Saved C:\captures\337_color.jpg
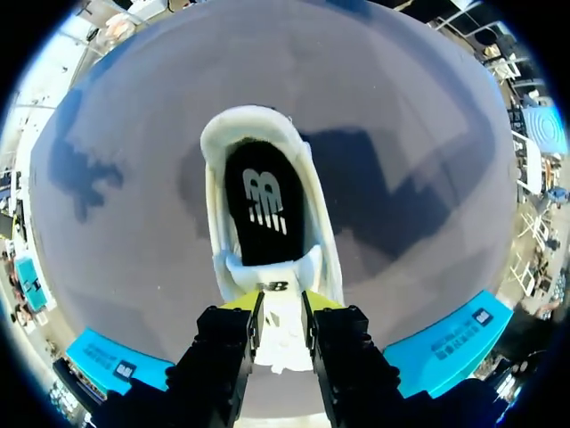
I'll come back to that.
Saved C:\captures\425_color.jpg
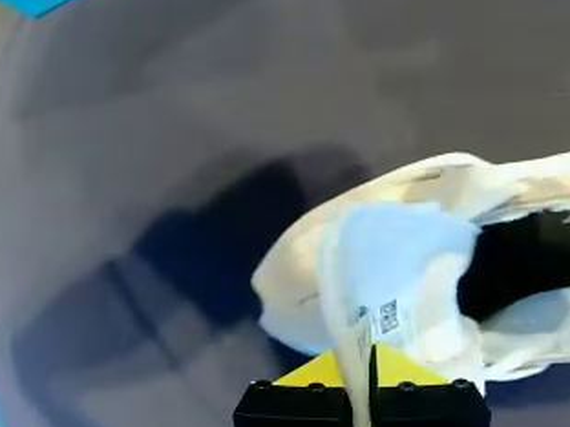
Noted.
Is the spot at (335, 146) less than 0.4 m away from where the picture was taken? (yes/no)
Yes.
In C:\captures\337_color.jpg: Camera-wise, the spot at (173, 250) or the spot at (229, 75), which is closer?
The spot at (229, 75), it seems.
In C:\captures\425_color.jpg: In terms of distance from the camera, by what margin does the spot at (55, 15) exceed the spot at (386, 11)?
0.138 m, approximately.
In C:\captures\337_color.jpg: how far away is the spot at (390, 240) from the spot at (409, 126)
~0.152 m
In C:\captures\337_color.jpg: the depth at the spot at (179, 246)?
I'd say 0.200 m.
